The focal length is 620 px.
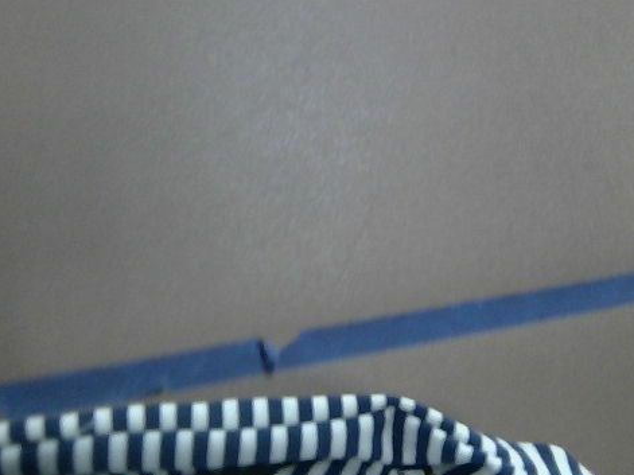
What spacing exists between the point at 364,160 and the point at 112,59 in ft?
0.283

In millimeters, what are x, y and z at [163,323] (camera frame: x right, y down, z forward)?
(-41, 23, 168)

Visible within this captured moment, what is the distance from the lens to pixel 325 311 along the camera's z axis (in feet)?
0.584

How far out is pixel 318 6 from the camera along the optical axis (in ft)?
0.748

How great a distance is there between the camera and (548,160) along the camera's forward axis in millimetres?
217

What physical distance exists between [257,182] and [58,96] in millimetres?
65

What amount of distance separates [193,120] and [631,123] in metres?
0.163

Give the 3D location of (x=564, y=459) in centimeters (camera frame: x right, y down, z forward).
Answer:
(7.0, 6.2, 17.1)

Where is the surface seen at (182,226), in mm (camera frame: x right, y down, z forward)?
(-39, -3, 181)

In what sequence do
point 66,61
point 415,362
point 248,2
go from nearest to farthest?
1. point 415,362
2. point 66,61
3. point 248,2

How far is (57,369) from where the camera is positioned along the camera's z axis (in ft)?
0.519

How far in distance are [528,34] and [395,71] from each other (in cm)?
6.3

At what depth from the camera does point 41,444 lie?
5.94 inches

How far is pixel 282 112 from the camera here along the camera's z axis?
20.5 centimetres

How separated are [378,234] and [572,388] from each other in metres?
0.074

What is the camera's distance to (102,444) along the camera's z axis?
153mm

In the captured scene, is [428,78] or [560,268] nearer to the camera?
[560,268]

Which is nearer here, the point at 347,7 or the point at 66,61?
the point at 66,61

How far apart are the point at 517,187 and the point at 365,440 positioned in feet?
0.334

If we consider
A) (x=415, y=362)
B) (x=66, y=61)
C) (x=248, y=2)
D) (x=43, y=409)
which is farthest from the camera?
(x=248, y=2)

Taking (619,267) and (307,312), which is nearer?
(307,312)

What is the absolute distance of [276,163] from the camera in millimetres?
196

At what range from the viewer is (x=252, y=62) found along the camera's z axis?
0.694 ft
